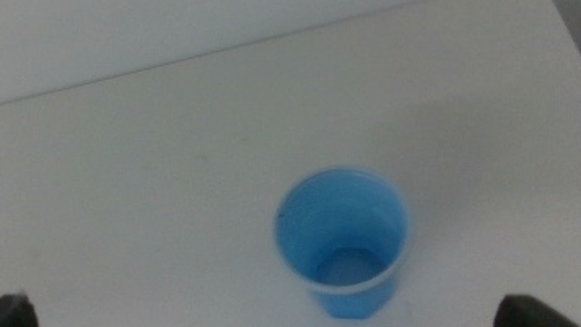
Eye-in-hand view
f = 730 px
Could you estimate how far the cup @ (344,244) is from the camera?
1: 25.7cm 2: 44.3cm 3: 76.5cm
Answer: 2
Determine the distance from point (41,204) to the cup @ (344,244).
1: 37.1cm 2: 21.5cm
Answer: 2
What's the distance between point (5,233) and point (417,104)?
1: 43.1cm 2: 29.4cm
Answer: 2
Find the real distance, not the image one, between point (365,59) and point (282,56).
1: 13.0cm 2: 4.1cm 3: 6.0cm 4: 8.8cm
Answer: 3
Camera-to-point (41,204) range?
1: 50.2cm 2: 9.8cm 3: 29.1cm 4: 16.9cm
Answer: 1
